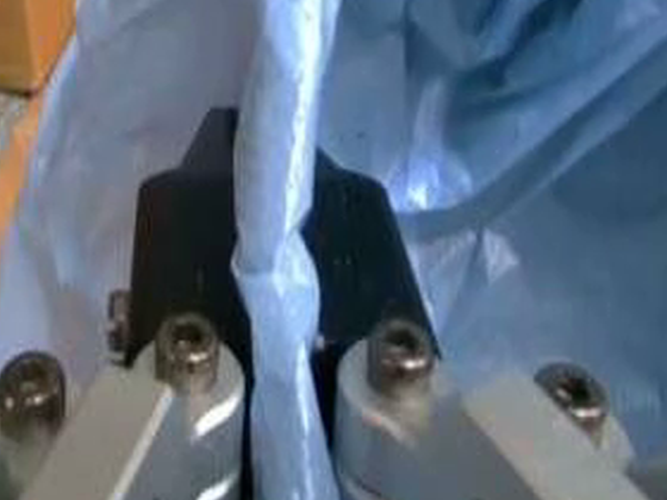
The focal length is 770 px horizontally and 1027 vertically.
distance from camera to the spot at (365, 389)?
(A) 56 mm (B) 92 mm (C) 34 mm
(B) 92 mm
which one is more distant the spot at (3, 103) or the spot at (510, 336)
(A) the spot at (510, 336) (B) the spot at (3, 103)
(B) the spot at (3, 103)
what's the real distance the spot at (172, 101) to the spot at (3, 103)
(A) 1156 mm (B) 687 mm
(B) 687 mm
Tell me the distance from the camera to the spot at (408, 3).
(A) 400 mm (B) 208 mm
(B) 208 mm
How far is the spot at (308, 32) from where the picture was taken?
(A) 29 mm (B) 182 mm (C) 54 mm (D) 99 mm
(D) 99 mm
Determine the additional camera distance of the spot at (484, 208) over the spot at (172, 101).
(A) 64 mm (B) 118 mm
(B) 118 mm
